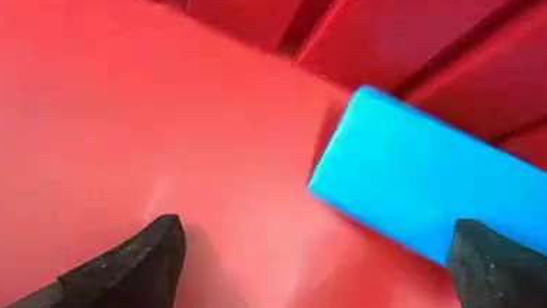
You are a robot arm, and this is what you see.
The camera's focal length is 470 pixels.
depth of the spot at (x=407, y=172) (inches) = 4.3
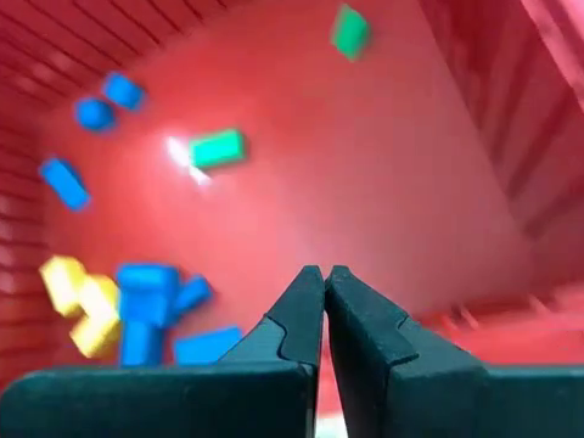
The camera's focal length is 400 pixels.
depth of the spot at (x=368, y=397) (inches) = 2.6
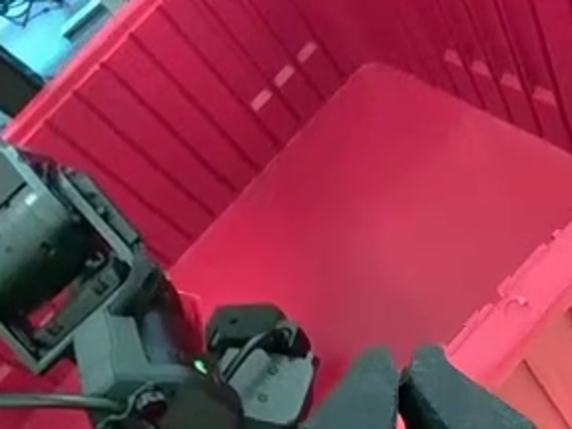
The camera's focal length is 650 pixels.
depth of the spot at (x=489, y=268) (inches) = 16.1
